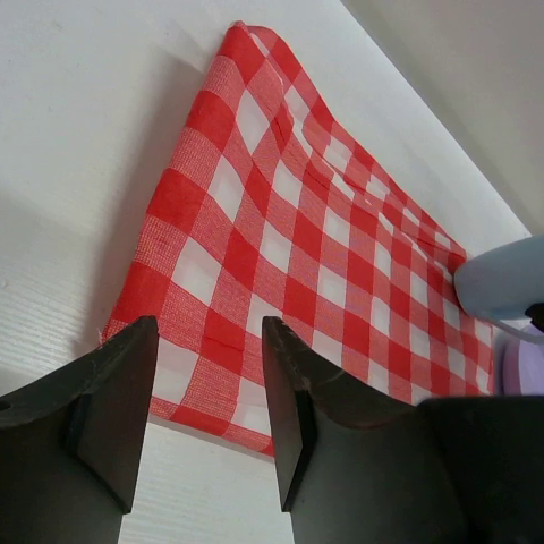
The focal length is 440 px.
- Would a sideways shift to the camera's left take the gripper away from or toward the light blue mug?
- Away from
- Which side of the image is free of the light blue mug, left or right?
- Left
